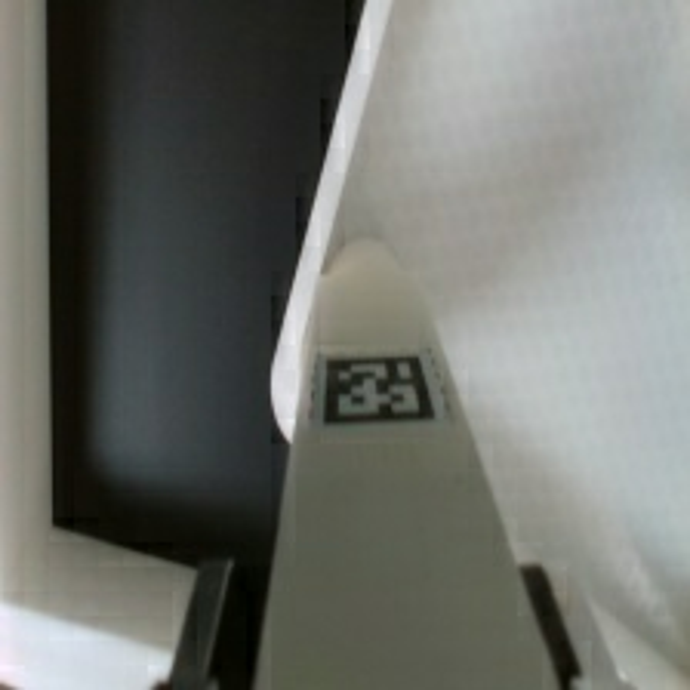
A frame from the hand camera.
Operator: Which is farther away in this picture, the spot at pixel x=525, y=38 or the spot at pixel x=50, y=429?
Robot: Comparing how far the spot at pixel x=525, y=38 and the spot at pixel x=50, y=429 are from the camera, the farther is the spot at pixel x=50, y=429.
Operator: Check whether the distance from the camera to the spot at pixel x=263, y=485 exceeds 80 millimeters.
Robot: yes
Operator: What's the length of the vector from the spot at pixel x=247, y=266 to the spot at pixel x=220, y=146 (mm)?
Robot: The segment joining the spot at pixel x=247, y=266 and the spot at pixel x=220, y=146 has a length of 25 millimeters.
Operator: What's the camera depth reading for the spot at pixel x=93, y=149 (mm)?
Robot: Relative to the camera, the spot at pixel x=93, y=149 sits at a depth of 173 millimeters.
